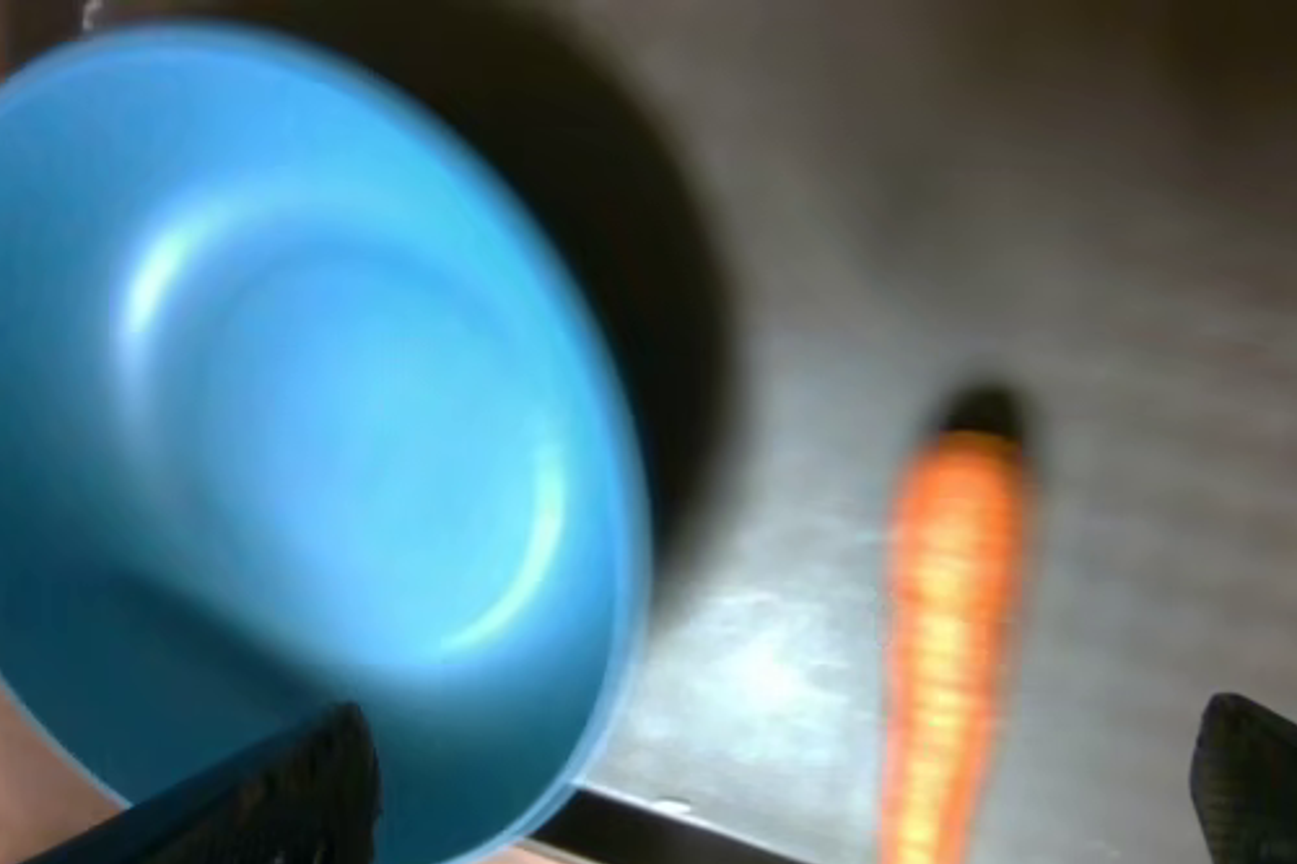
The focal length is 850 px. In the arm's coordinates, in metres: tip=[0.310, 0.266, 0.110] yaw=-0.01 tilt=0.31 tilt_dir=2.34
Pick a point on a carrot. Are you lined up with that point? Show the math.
Carrot: pixel (961, 517)
Where the gripper would land: (874, 508)
Offset right in the picture ≈ 0.021 m
Offset up in the picture ≈ 0.005 m
Picture right, in the arm's axes = (cos(yaw), sin(yaw)) = (cos(-0.01), sin(-0.01)) = (1.000, -0.010)
Picture up, in the arm's axes = (-sin(yaw), cos(yaw)) = (0.010, 1.000)
Move = offset right × picture right + offset up × picture up = 0.021 × (1.000, -0.010) + 0.005 × (0.010, 1.000) = (0.021, 0.005) m
New position = tip + move = (0.310, 0.266) + (0.021, 0.005) = (0.331, 0.271) m
Length of the move = √(0.021² + 0.005²) = 0.022 m
Lined up (within 0.02 m)? 0.022 ≥ 0.02, so no
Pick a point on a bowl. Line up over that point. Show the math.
Bowl: pixel (297, 489)
Where the gripper would land: (874, 508)
Offset right in the picture ≈ -0.168 m
Offset up in the picture ≈ -0.005 m (measured parallel to the ground, though from here the point appears above the landing spot)
Picture right, in the arm's axes = (cos(yaw), sin(yaw)) = (cos(-0.01), sin(-0.01)) = (1.000, -0.010)
Picture up, in the arm's axes = (-sin(yaw), cos(yaw)) = (0.010, 1.000)
Move = offset right × picture right + offset up × picture up = -0.168 × (1.000, -0.010) + (-0.005) × (0.010, 1.000) = (-0.168, -0.003) m
New position = tip + move = (0.310, 0.266) + (-0.168, -0.003) = (0.142, 0.263) m
Length of the move = √((-0.168)² + (-0.003)²) = 0.168 m
Lined up before the move (within 0.02 m)? 0.168 ≥ 0.02, so no
